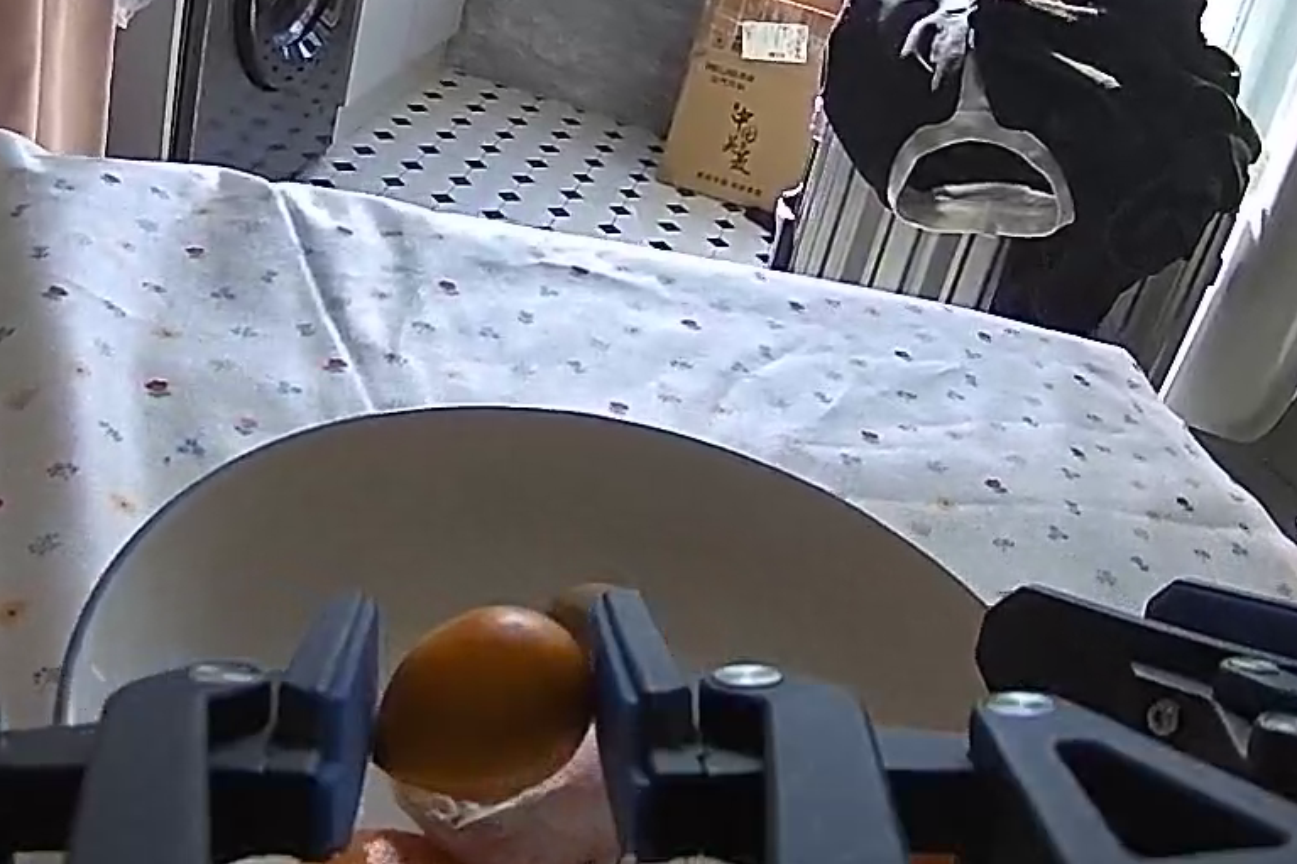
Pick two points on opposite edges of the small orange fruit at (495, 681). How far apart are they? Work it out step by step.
Physical size: about 2.2 cm
Edges: (457, 797), (520, 608)
Apparent size = sqrt((520 - 457)^2 + (797 - 608)^2) = 199 px
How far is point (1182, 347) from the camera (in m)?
1.236
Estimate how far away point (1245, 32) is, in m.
1.366
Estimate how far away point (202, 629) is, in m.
0.240
